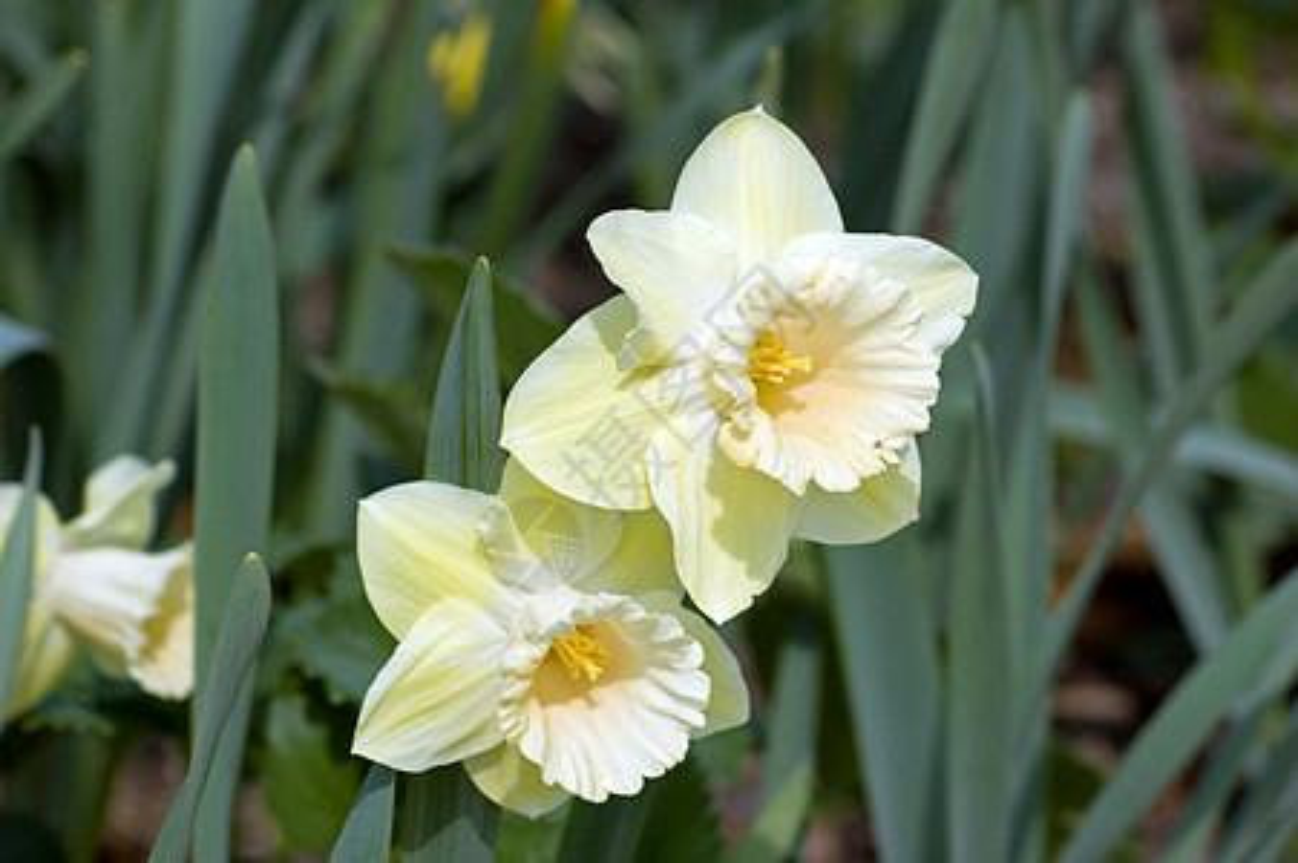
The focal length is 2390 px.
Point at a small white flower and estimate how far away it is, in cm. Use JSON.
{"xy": [533, 642], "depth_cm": 44.2}
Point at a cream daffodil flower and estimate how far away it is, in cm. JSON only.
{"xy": [749, 366], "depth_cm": 45.2}
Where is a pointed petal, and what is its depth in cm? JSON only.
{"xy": [591, 412], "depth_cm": 45.1}
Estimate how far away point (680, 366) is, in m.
0.46
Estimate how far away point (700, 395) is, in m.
0.46
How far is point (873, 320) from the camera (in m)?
0.45
